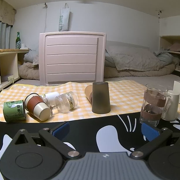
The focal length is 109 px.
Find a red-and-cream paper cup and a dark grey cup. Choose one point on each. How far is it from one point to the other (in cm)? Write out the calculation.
Red-and-cream paper cup: pixel (38, 107), depth ≈ 32.9 cm
Dark grey cup: pixel (101, 97), depth ≈ 40.2 cm
Difference across the image ≈ 22.3 cm
Depth difference = 40.2 - 32.9 = 7.3 cm
Straight-line distance = sqrt(difference across the image^2 + depth difference^2) = sqrt(22.3^2 + 7.3^2) = 23.5 cm
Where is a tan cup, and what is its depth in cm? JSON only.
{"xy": [89, 93], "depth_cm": 50.1}
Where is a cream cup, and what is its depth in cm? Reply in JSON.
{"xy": [171, 106], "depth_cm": 34.9}
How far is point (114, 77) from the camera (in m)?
1.106
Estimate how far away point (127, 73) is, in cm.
112.5
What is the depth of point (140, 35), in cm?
140.2
